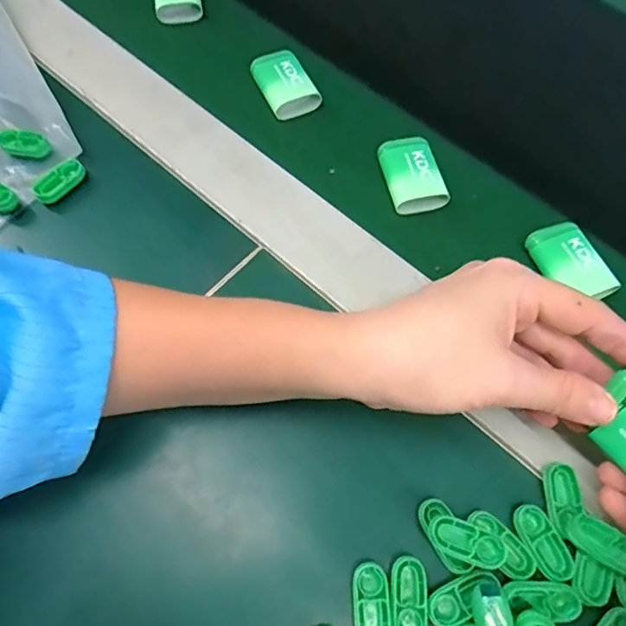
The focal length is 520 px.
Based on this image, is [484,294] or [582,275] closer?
[484,294]

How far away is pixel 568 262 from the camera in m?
0.306

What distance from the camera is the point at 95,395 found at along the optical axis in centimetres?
21.5

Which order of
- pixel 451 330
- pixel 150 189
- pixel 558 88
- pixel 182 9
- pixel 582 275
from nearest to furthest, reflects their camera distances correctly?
pixel 451 330 → pixel 582 275 → pixel 150 189 → pixel 182 9 → pixel 558 88

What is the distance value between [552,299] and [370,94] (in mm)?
545

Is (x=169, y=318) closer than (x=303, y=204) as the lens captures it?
Yes

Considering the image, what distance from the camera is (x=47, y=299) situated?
0.675 feet

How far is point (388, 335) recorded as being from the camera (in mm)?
212

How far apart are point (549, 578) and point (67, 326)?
0.772 ft

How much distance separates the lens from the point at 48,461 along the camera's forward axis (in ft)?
0.732

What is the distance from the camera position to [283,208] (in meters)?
0.327

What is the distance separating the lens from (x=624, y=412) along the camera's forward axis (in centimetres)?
22.0

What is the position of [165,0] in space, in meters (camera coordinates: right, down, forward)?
(-0.111, -0.235, 0.394)

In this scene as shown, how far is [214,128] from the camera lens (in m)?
0.353

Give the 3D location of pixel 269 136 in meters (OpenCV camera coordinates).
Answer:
(-0.055, -0.222, 0.658)

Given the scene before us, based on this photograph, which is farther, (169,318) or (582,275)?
(582,275)

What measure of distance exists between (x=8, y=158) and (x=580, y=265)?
0.361 m

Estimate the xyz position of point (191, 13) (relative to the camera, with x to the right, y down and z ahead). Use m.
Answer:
(-0.095, -0.234, 0.408)

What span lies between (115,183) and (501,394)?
26.9 cm

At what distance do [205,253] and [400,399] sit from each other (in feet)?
0.586

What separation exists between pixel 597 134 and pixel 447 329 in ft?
2.793

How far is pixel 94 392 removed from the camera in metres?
0.215

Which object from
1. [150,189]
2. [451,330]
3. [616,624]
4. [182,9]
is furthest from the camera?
[182,9]
